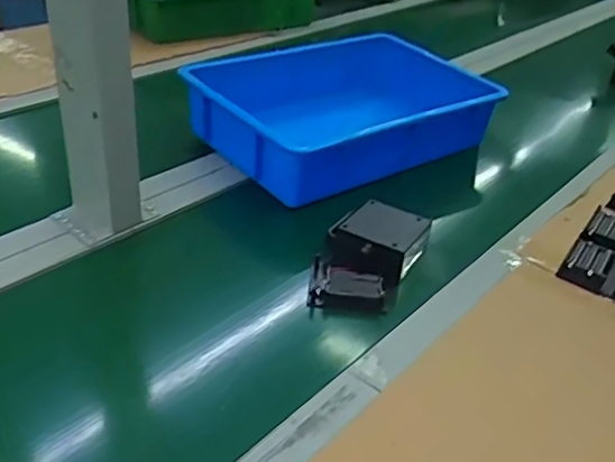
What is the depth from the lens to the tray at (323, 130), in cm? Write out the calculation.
Opposite edges: (205, 142), (507, 91)
Physical size across the line of sight ≈ 44.2 cm
Size in pixels = sqrt((507 - 205)^2 + (142 - 91)^2) = 306 px
Focal length ≈ 650 px
Depth = focal length * physical size / size in pixels = 650 * 44.2 / 306 = 93.9 cm
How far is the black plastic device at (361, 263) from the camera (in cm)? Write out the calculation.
Opposite edges: (378, 200), (339, 308)
Physical size across the line of sight ≈ 12.3 cm
Size in pixels = sqrt((378 - 339)^2 + (308 - 200)^2) = 115 px
Depth = focal length * physical size / size in pixels = 650 * 12.3 / 115 = 69.5 cm
